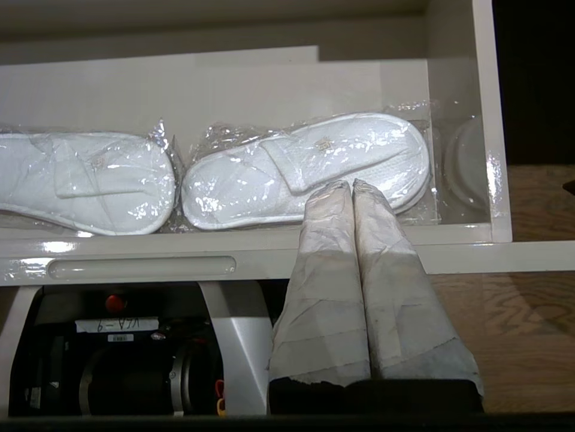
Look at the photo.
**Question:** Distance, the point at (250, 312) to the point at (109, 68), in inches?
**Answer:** approximately 15 inches

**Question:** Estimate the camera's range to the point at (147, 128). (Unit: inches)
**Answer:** approximately 19 inches

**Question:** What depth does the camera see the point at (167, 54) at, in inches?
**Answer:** approximately 19 inches

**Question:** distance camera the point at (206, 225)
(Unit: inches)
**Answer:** approximately 17 inches

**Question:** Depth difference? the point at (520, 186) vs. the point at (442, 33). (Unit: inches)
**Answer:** approximately 17 inches

